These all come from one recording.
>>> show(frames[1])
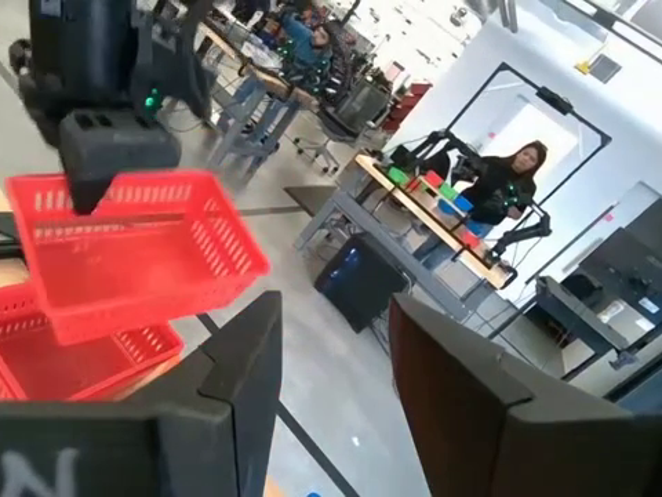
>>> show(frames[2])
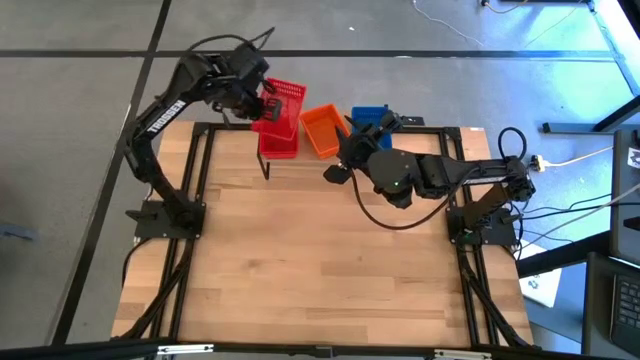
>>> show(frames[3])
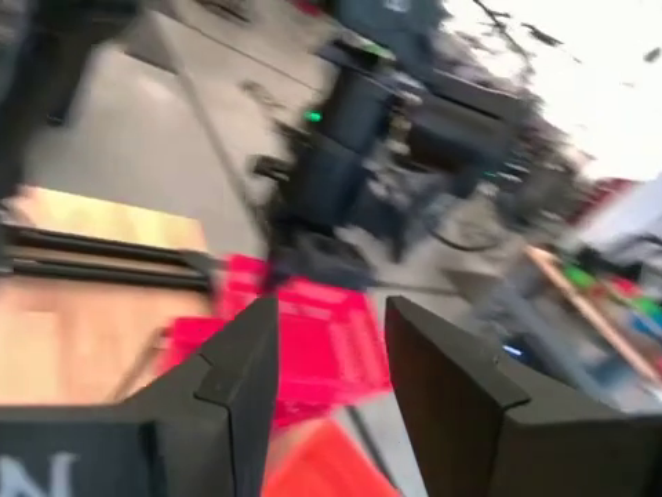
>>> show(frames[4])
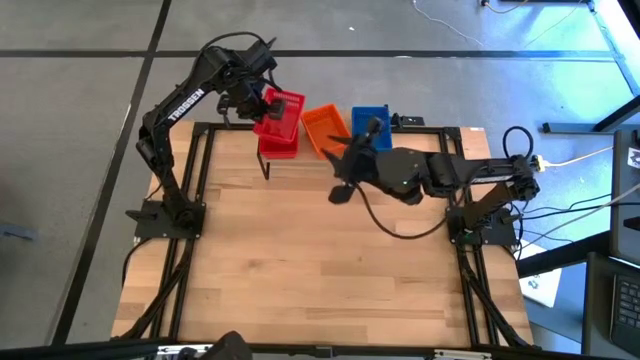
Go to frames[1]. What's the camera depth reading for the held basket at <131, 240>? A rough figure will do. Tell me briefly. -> 0.3 meters from the camera.
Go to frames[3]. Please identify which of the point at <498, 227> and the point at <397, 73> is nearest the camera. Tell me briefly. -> Going with the point at <397, 73>.
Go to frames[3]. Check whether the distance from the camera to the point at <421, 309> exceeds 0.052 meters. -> Yep.
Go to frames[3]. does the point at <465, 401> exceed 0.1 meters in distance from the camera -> Nope.
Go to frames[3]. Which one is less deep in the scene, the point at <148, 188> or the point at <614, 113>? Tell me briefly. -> That would be the point at <148, 188>.
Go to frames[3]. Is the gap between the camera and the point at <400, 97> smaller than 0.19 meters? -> Nope.
